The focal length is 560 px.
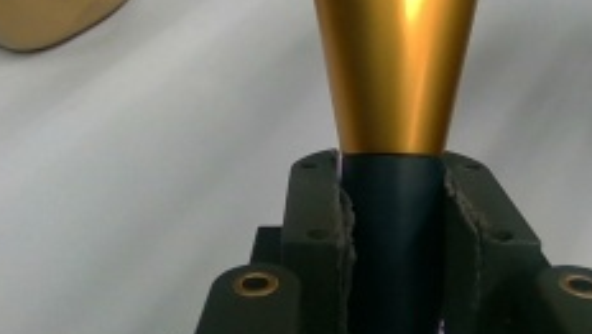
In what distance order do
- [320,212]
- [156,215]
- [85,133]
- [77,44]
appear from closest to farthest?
[320,212] → [156,215] → [85,133] → [77,44]

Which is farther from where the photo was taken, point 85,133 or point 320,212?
point 85,133

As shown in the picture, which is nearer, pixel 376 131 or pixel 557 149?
pixel 376 131

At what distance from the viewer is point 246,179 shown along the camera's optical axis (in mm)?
220

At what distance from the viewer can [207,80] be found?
9.86 inches

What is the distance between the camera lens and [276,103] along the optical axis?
0.245 meters

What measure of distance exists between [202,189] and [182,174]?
0.036ft

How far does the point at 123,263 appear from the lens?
19.8 cm

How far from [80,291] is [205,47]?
0.125 m

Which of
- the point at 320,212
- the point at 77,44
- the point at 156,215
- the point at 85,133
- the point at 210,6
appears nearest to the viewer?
the point at 320,212

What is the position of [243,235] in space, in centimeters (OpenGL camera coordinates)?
(-1.9, -2.5, -20.6)

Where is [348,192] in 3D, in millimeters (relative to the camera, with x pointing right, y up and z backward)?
(8, -4, -81)

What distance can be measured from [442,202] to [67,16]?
0.219m

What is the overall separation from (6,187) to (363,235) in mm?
179

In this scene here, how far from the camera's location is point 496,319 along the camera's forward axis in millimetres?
69

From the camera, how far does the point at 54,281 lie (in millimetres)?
193

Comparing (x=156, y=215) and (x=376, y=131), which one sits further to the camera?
(x=156, y=215)

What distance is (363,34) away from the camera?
0.075m

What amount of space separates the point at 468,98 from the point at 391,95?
19.0 centimetres

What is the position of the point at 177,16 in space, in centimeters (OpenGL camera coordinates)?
(-5.7, 7.3, -27.4)

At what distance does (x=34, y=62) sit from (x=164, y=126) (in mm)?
70

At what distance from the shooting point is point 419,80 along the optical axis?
7.6 centimetres

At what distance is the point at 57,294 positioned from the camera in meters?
0.191
